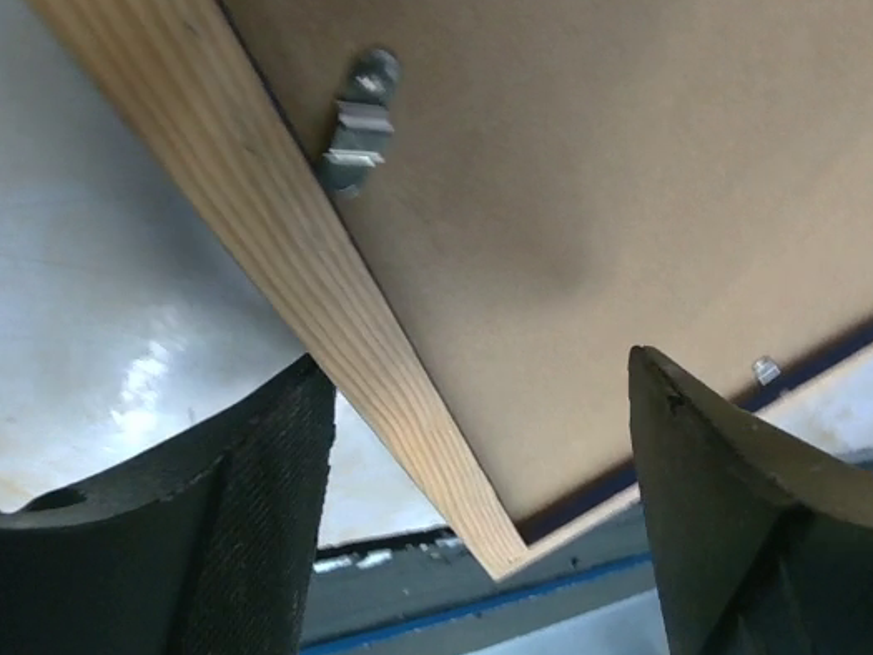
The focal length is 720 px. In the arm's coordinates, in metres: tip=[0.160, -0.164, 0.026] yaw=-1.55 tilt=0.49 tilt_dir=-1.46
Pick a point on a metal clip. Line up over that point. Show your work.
Metal clip: at (361, 137)
Going straight down, the gripper lands at: (467, 337)
Offset right in the image ≈ -0.016 m
Offset up in the image ≈ 0.058 m
Image right, in the arm's axes = (cos(yaw), sin(yaw)) = (cos(-1.55), sin(-1.55)) = (0.021, -1.000)
Image up, in the arm's axes = (-sin(yaw), cos(yaw)) = (1.000, 0.021)
Move = offset right × image right + offset up × image up = -0.016 × (0.021, -1.000) + 0.058 × (1.000, 0.021) = (0.058, 0.017) m
New position = tip + move = (0.160, -0.164) + (0.058, 0.017) = (0.218, -0.147) m
Distance to move = √(0.058² + 0.017²) = 0.060 m
Already lined up (within 0.02 m)? 0.060 ≥ 0.02, so no
